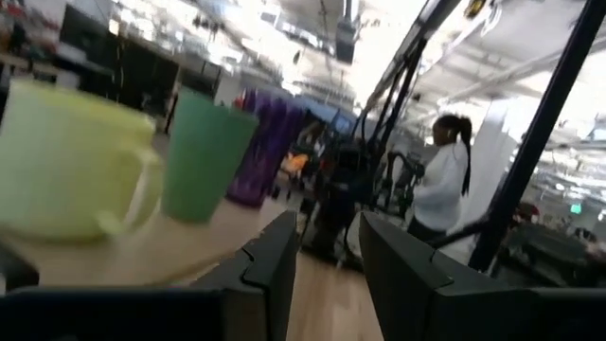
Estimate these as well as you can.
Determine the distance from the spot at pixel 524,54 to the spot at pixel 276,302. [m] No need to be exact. 4.44 m
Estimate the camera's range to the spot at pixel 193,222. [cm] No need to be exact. 32 cm
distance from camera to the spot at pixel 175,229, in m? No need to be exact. 0.29 m
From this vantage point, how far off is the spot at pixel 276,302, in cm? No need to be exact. 7 cm
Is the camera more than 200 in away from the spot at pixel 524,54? No
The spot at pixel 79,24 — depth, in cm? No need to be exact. 362 cm
